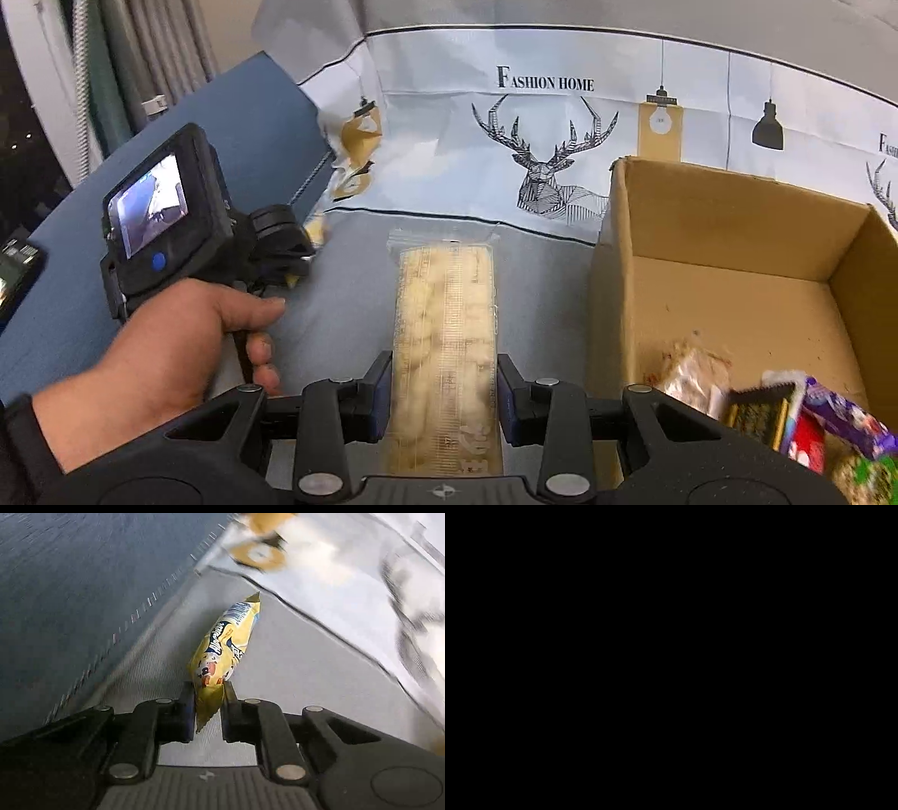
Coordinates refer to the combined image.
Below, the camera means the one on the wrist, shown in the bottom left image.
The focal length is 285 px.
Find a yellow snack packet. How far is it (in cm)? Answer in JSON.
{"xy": [222, 651], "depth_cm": 14.9}
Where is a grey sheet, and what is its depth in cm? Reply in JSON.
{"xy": [293, 670], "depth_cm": 23.1}
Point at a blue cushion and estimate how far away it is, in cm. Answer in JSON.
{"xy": [64, 517], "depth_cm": 8.4}
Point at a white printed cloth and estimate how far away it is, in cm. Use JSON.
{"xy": [351, 563], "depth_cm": 35.5}
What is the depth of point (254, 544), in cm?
32.2
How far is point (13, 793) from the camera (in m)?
0.044
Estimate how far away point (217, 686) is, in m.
0.138
